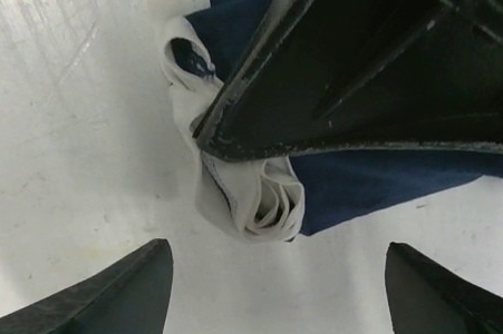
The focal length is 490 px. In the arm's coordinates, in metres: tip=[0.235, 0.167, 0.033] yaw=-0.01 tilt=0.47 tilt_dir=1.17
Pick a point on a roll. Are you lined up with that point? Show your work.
Roll: at (263, 206)
Where the gripper would land: (272, 239)
Error right in the picture ≈ -0.002 m
Error up in the picture ≈ 0.011 m
Picture right, in the arm's axes = (cos(yaw), sin(yaw)) = (cos(-0.01), sin(-0.01)) = (1.000, -0.010)
Picture up, in the arm's axes = (-sin(yaw), cos(yaw)) = (0.010, 1.000)
Move = error right × picture right + error up × picture up = -0.002 × (1.000, -0.010) + 0.011 × (0.010, 1.000) = (-0.002, 0.011) m
Goal = tip + move = (0.235, 0.167) + (-0.002, 0.011) = (0.233, 0.178) m
Distance to move = √((-0.002)² + 0.011²) = 0.011 m
Lined up (within 0.02 m)? 0.011 < 0.02, so yes
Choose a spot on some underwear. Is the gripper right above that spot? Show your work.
Underwear: at (398, 180)
Where the gripper would land: (272, 239)
Error right in the picture ≈ 0.047 m
Error up in the picture ≈ 0.011 m
Picture right, in the arm's axes = (cos(yaw), sin(yaw)) = (cos(-0.01), sin(-0.01)) = (1.000, -0.010)
Picture up, in the arm's axes = (-sin(yaw), cos(yaw)) = (0.010, 1.000)
Move = error right × picture right + error up × picture up = 0.047 × (1.000, -0.010) + 0.011 × (0.010, 1.000) = (0.047, 0.011) m
Goal = tip + move = (0.235, 0.167) + (0.047, 0.011) = (0.282, 0.178) m
Distance to move = √(0.047² + 0.011²) = 0.048 m
Lined up (within 0.02 m)? 0.048 ≥ 0.02, so no
